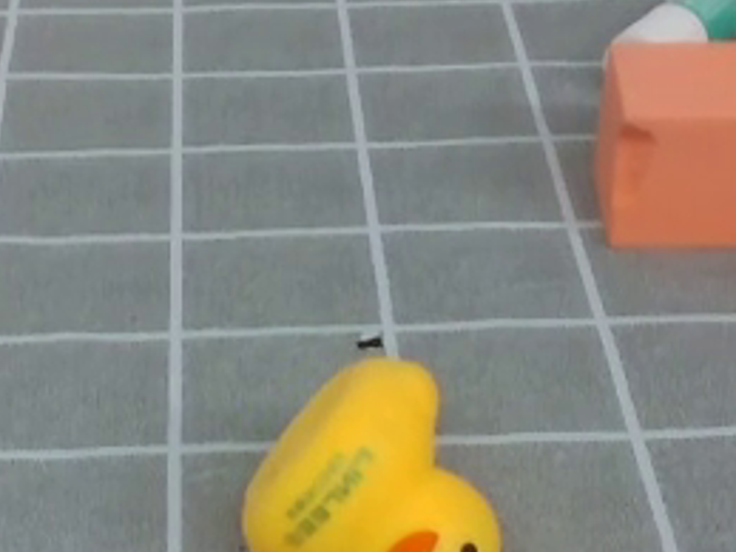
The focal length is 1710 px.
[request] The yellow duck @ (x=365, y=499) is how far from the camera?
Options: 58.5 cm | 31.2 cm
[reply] 31.2 cm
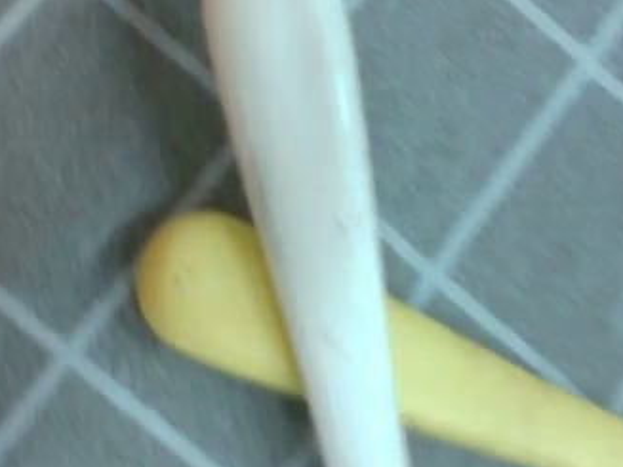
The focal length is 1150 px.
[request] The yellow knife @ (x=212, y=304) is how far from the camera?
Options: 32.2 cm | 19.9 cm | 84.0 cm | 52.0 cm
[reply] 19.9 cm
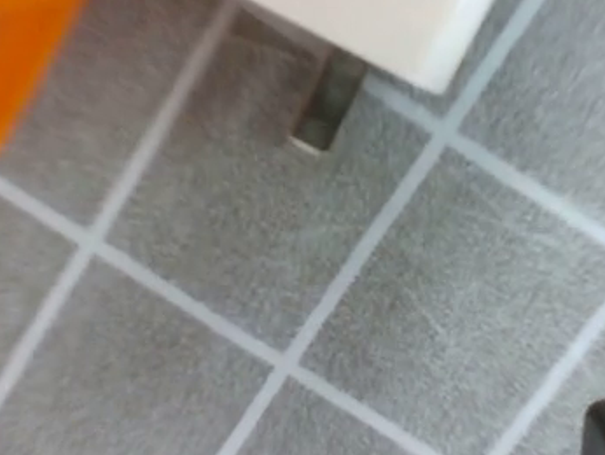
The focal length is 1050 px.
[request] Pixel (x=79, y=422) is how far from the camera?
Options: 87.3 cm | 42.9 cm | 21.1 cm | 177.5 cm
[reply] 21.1 cm
